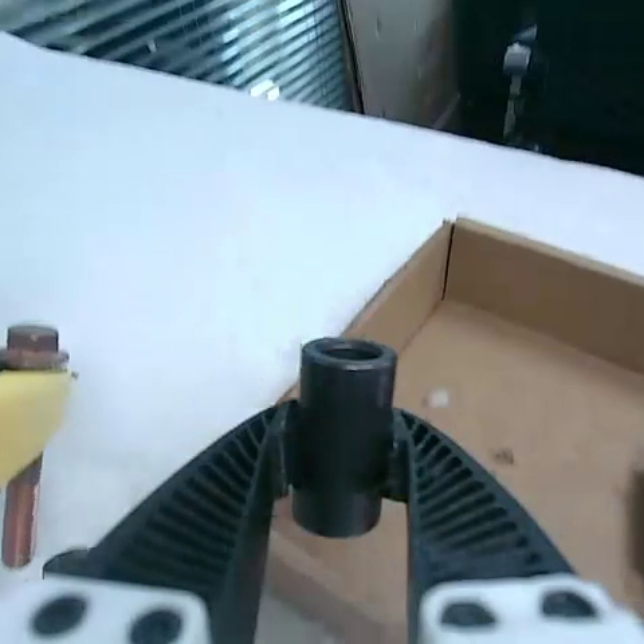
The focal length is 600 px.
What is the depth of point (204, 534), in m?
0.091
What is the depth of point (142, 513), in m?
0.093
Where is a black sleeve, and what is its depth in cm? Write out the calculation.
Position in the image: (345, 427)
Opposite edges: (336, 537), (351, 339)
Apparent size = √((351 − 336)² + (537 − 339)²) = 199 px
Actual size ≈ 4.0 cm
Distance = focal length × actual size / apparent size = 600 × 4.0 / 199 = 12.1 cm
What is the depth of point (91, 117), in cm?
45.7
